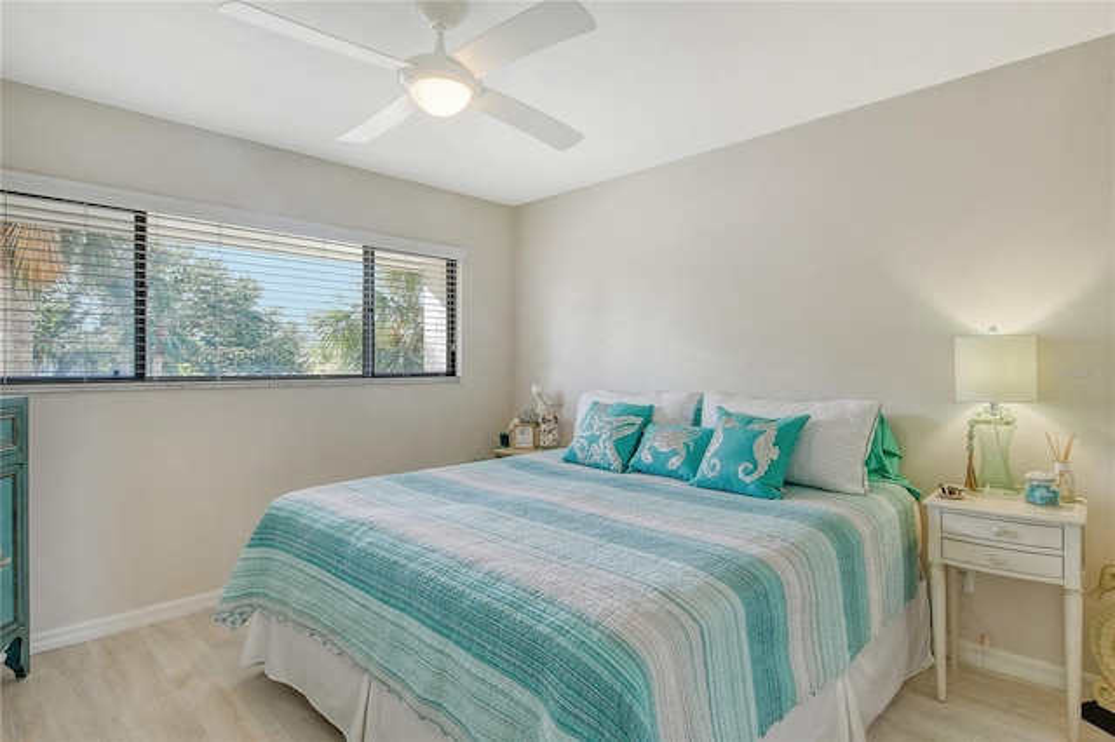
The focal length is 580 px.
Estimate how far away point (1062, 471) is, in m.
2.184
